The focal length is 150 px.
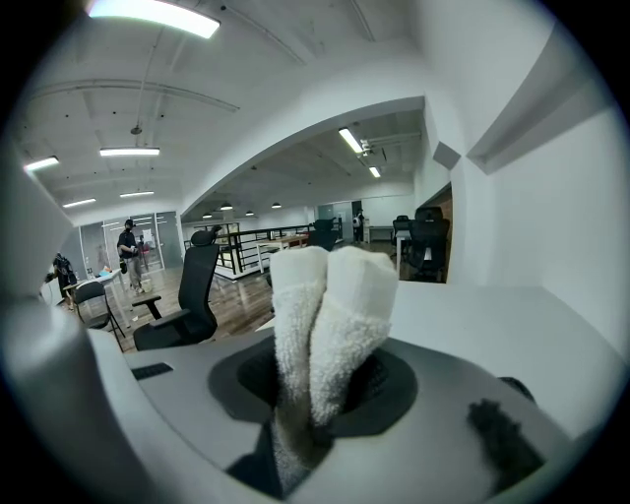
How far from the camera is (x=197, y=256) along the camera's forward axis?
3.266 feet

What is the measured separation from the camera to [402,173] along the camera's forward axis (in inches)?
181.13

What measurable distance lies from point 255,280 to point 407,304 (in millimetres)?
3078

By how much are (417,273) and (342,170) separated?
15.288 feet

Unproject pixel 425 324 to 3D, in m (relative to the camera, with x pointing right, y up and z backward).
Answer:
(0.266, -0.174, -0.294)

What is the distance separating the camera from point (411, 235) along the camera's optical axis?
1718 millimetres

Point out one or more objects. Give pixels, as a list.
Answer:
- folded white cloth (330, 326)

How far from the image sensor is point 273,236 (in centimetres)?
338.9

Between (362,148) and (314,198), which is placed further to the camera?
(314,198)

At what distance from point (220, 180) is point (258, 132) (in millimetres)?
1417

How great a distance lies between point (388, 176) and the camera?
4.863 m

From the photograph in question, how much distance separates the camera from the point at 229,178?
2.623 metres

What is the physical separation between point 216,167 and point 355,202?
4.436 m

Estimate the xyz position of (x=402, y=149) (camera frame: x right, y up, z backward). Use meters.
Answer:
(2.423, 2.940, -3.364)

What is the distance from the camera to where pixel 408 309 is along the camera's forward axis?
0.368m

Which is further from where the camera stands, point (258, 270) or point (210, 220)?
point (210, 220)

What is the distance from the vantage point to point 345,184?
518.3cm

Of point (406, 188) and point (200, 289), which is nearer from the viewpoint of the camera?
point (200, 289)
